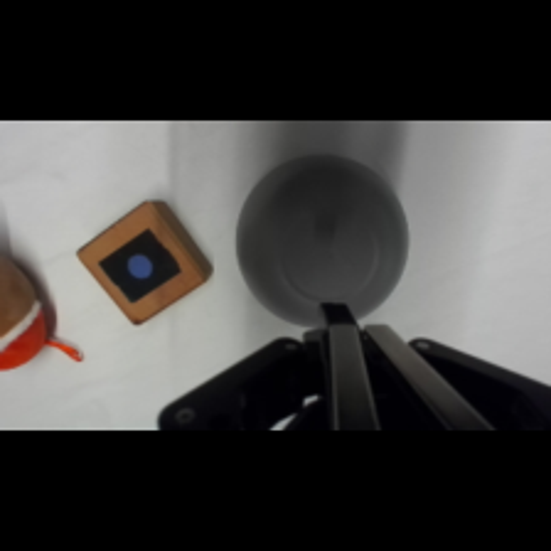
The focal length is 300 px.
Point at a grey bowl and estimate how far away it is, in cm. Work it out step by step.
Location: (316, 229)
Opposite edges: (237, 242), (407, 242)
Apparent span = 407 - 237 = 170 px
Real span ≈ 15.5 cm
Distance from the camera = focal length × real span / apparent span = 300 × 15.5 / 170 = 27.4 cm
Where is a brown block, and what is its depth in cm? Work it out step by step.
Location: (170, 254)
Opposite edges: (118, 225), (175, 302)
Apparent span = √((175 - 118)² + (302 - 225)²) = 96 px
Real span ≈ 8.7 cm
Distance from the camera = focal length × real span / apparent span = 300 × 8.7 / 96 = 27.2 cm
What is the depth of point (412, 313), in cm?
33.5
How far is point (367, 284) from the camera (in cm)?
26.0
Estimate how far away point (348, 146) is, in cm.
29.2
